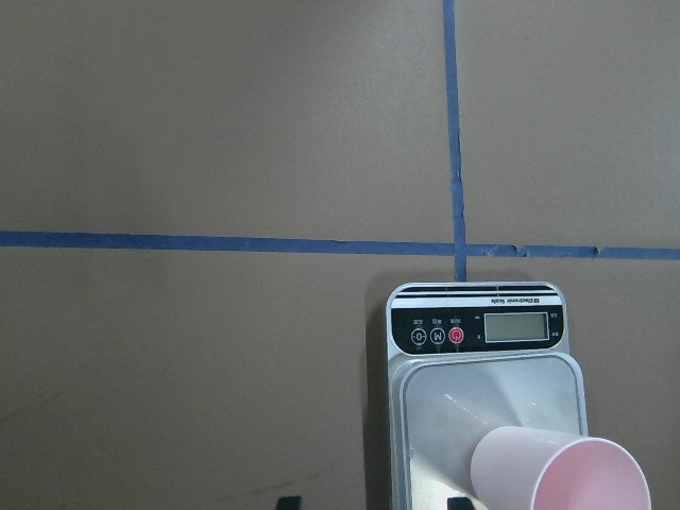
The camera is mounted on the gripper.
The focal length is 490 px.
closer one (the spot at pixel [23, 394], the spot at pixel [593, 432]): spot at pixel [23, 394]
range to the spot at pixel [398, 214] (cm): 38.2
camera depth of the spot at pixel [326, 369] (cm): 35.6
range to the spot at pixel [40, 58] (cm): 33.1
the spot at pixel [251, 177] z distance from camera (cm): 35.7
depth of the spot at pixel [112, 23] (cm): 34.5
